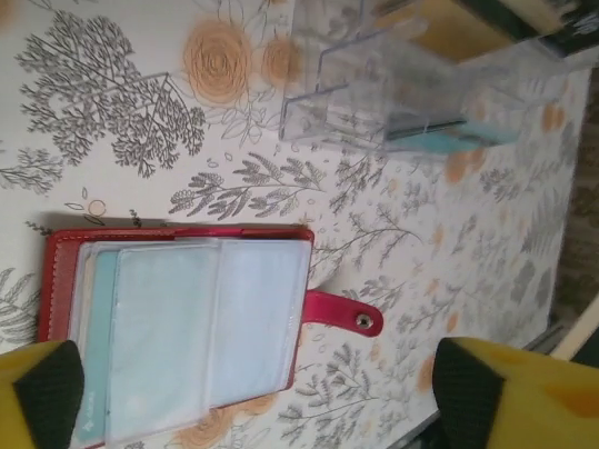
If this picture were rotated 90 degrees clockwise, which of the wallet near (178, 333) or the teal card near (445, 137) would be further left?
the wallet
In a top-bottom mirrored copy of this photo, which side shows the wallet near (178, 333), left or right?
left
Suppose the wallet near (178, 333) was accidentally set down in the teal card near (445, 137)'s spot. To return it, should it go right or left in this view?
left
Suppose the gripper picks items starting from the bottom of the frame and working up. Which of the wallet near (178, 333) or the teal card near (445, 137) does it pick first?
the wallet
